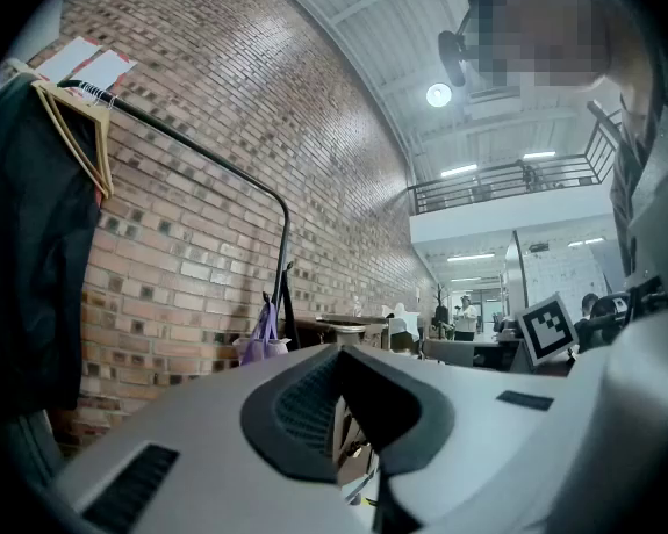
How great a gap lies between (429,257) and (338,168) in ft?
12.931

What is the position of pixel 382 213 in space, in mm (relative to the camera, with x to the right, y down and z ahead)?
(664, -739, 2270)

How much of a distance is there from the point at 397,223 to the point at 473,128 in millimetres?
3915

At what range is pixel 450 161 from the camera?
4.297 metres

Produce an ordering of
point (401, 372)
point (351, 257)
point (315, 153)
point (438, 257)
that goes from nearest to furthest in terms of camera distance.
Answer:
point (401, 372) < point (315, 153) < point (351, 257) < point (438, 257)

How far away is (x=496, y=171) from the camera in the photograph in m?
2.843

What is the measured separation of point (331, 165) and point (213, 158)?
1118mm

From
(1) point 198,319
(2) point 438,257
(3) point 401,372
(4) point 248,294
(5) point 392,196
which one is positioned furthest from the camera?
(2) point 438,257

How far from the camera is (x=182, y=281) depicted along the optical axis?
55.7 cm

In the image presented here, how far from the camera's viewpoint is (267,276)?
2.842 feet

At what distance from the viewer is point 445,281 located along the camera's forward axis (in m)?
5.218

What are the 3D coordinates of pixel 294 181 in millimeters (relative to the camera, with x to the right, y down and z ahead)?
(-258, -546, 1043)

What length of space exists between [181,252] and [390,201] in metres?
2.751

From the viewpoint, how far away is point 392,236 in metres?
2.521

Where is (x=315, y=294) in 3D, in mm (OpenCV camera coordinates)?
(-121, 178, 1132)

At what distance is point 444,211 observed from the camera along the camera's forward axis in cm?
329.6

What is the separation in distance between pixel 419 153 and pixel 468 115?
1798 millimetres

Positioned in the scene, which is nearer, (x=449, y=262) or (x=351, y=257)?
(x=351, y=257)

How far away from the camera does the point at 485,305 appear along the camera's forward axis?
15.831 feet

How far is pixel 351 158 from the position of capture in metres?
1.683

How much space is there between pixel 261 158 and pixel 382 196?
6.265ft

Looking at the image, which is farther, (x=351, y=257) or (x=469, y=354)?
(x=351, y=257)

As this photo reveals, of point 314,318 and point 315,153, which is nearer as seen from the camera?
point 314,318
